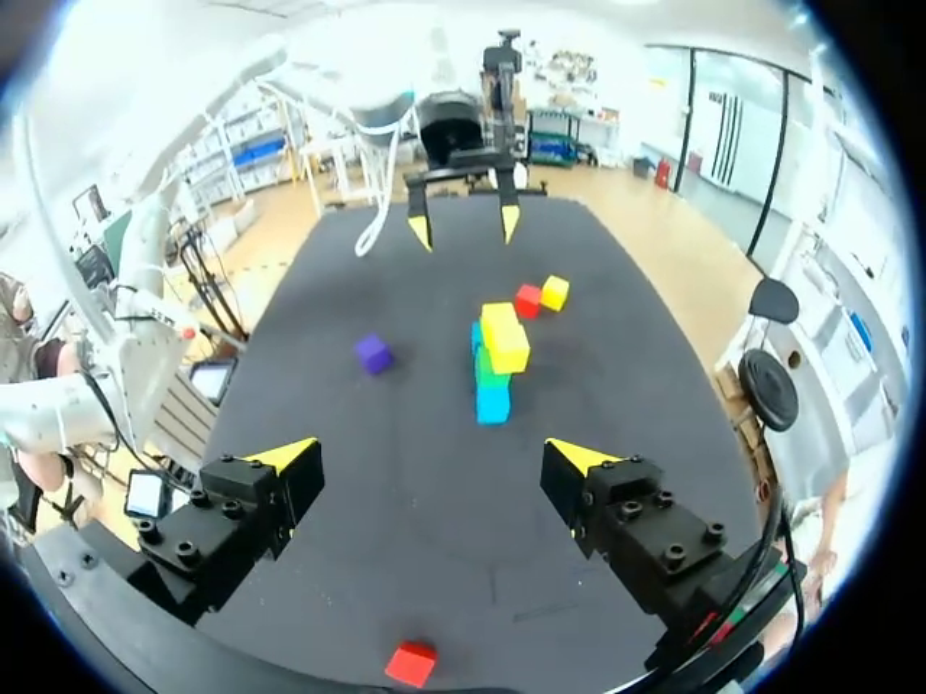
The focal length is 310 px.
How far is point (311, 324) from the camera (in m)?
0.425
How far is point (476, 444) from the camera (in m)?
0.291
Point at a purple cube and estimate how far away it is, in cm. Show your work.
Position in the image: (374, 354)
Edge pixels: (365, 339), (383, 369)
Span in the image = √((383 − 365)² + (369 − 339)²) = 35 px
Actual span ≈ 4.1 cm
Depth = focal length × actual span ÷ span in the image = 310 × 4.1 ÷ 35 = 36.3 cm
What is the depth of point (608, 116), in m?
3.109
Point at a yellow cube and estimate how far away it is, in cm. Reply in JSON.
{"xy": [554, 292], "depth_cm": 40.6}
